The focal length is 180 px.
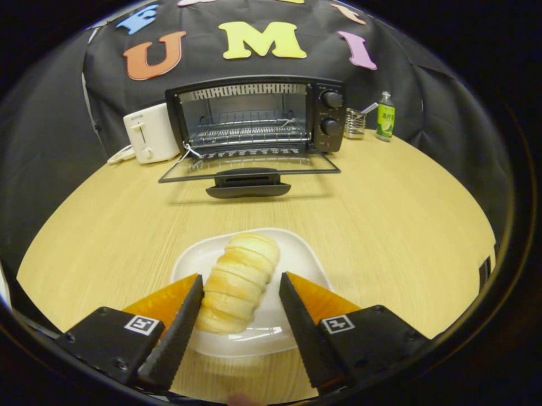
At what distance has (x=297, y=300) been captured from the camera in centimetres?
10.0

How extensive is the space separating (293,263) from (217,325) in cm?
9.6

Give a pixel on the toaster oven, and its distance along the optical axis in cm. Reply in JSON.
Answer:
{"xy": [257, 116], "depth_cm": 46.9}

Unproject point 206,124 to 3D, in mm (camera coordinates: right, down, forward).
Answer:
(-158, -237, 420)

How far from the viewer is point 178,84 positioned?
0.511 m

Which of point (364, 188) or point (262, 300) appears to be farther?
point (364, 188)

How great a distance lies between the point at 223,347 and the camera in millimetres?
95

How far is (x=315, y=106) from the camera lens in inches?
10.73

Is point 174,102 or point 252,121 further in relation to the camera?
point 252,121

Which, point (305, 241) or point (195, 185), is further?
point (195, 185)

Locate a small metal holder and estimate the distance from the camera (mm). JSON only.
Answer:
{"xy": [354, 123], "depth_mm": 433}

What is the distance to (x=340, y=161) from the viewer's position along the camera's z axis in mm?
340

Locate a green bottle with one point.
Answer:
(385, 117)

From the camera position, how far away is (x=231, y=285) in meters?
0.119

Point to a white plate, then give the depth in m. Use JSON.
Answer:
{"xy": [297, 256], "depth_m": 0.174}

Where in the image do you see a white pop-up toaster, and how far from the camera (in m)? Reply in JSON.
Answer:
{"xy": [151, 134], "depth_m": 0.308}

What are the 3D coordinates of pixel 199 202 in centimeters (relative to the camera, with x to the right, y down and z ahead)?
(-10.0, -0.2, 24.7)

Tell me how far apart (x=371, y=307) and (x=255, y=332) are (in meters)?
0.091

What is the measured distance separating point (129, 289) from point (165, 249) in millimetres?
72

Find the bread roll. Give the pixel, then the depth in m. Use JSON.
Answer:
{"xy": [239, 290], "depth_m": 0.117}

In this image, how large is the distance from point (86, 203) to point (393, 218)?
0.586 m

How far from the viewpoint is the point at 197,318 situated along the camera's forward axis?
10.2cm

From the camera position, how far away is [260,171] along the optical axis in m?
0.226
